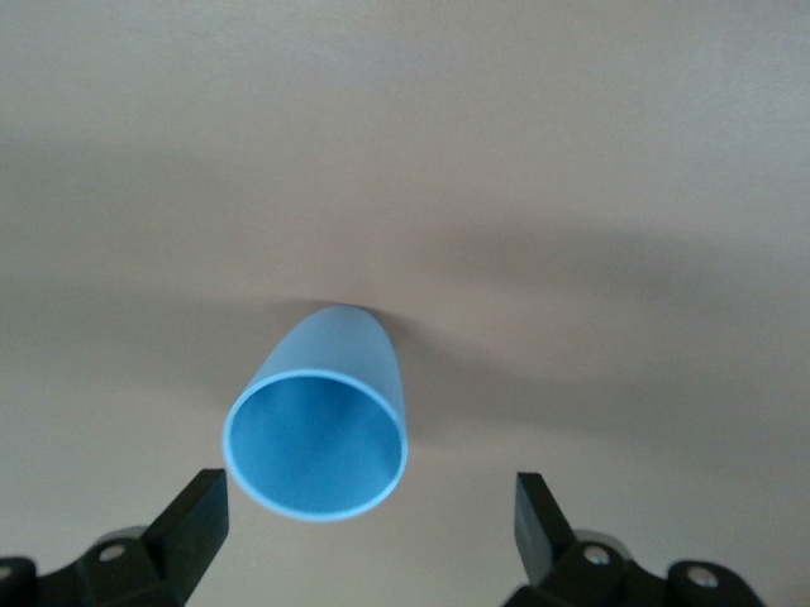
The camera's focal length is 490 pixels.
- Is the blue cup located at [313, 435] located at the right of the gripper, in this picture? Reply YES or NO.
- NO.
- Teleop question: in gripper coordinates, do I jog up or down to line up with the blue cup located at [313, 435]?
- You'd move down.
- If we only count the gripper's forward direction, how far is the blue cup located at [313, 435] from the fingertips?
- Around 10.1 cm forward.
